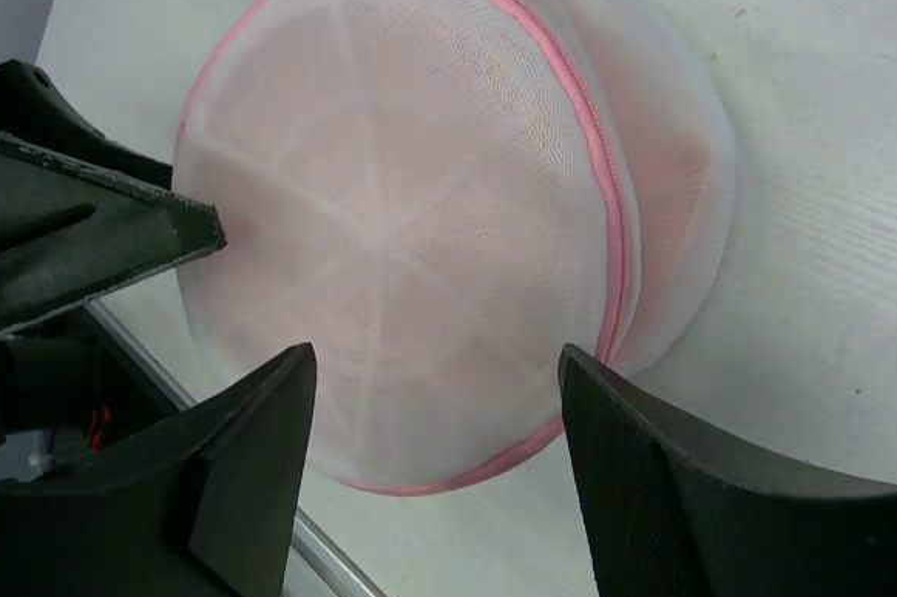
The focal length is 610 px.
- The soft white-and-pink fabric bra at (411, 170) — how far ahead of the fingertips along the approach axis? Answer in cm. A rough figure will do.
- Along where the gripper points, the separation between its tips and the soft white-and-pink fabric bra at (411, 170) is 4 centimetres.
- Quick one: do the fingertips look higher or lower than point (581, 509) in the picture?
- The fingertips are higher in the picture.
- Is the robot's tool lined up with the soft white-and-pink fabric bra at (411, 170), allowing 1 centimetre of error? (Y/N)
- N
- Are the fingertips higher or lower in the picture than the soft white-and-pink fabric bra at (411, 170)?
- In the picture, the fingertips appear lower than the soft white-and-pink fabric bra at (411, 170).
